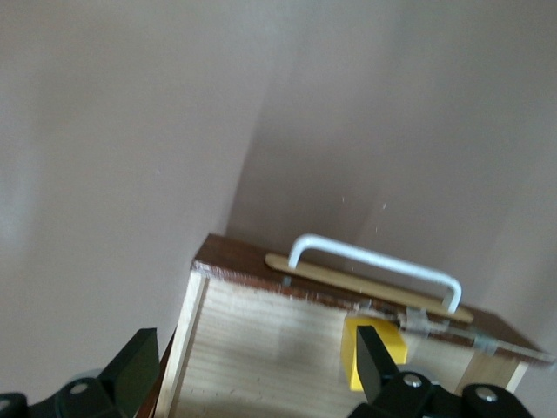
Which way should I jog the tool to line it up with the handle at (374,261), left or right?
right

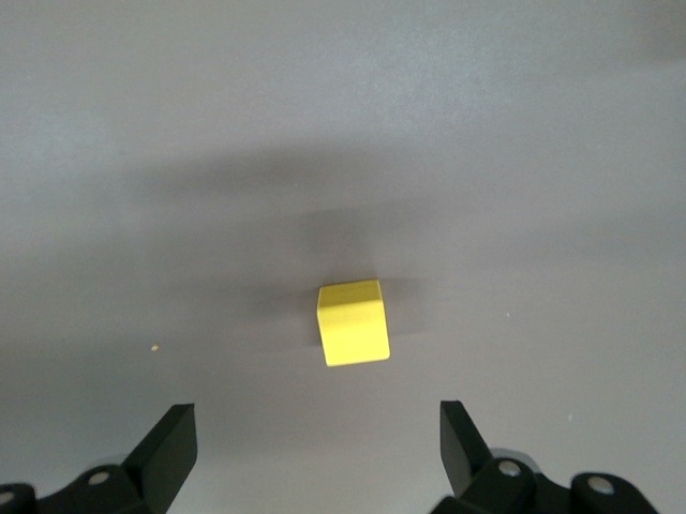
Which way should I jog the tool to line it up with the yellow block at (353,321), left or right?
right

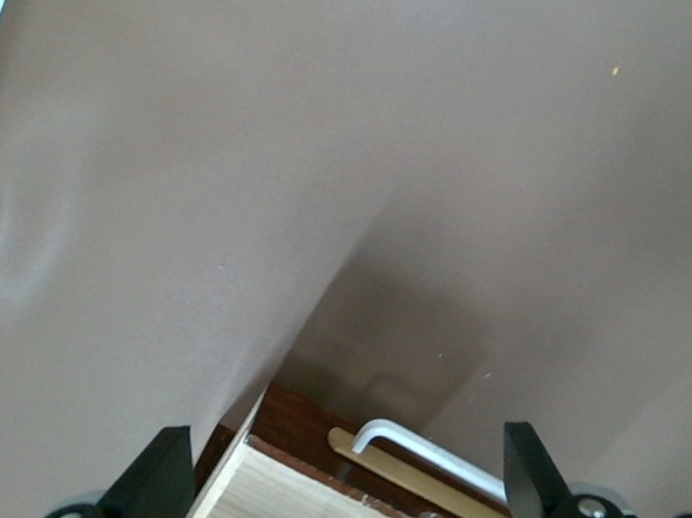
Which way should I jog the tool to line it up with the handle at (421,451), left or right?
right

